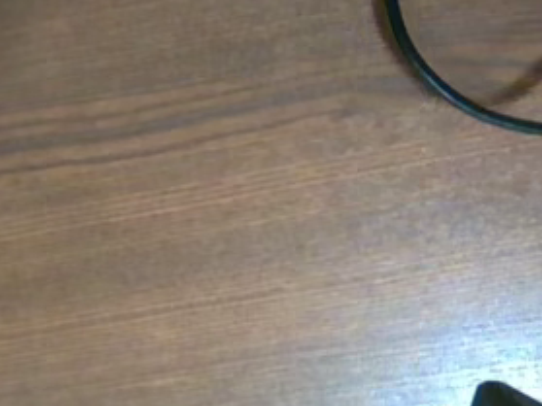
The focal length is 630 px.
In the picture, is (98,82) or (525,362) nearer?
(98,82)

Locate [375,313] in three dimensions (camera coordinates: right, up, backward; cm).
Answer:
(4.5, -4.9, -29.6)

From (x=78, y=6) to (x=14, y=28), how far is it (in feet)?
0.105

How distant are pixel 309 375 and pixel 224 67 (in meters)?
0.145

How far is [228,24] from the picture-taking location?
0.288m

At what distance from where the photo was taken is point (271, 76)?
291 millimetres

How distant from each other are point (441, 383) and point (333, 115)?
0.129 meters

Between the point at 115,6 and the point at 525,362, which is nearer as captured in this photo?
the point at 115,6

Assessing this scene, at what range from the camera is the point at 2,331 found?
280 mm

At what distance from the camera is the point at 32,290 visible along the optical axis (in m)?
0.281

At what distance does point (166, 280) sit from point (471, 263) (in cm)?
13.7

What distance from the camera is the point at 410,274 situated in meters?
0.298

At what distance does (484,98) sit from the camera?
0.300 m

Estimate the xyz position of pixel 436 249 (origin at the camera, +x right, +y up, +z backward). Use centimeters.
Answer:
(7.2, -2.1, -29.9)

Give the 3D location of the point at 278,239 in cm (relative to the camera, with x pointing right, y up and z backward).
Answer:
(0.2, -1.7, -29.2)

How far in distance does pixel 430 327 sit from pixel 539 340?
48 mm

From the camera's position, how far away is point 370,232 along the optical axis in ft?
0.970

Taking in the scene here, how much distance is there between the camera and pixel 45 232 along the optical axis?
281 millimetres

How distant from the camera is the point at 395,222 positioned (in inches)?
11.68
